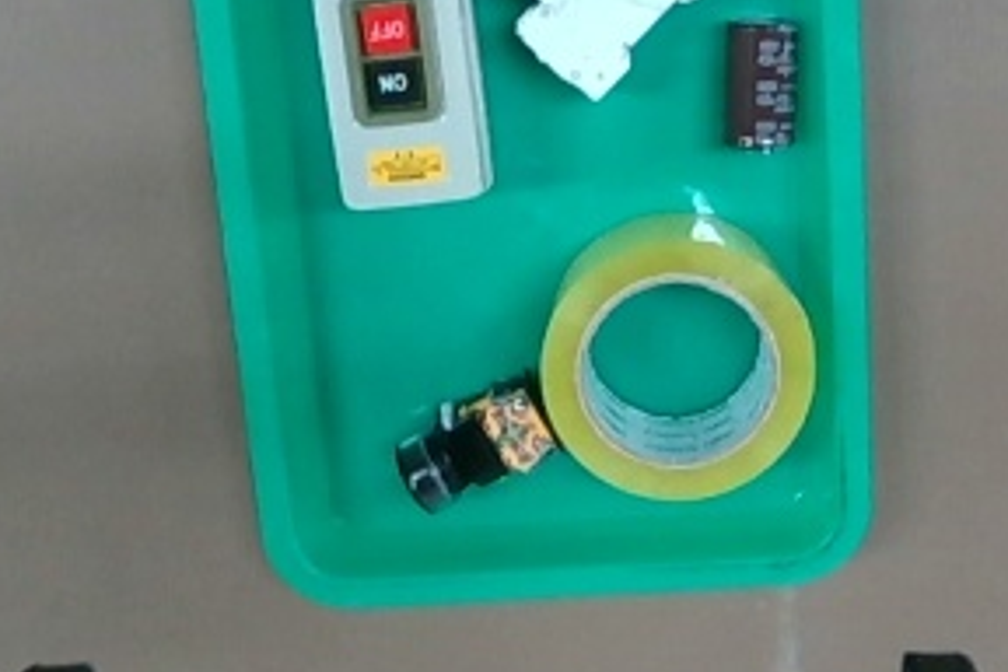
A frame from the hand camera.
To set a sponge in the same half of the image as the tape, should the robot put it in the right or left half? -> right
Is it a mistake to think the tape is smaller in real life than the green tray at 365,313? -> no
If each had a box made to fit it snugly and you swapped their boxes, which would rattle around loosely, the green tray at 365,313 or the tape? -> the tape
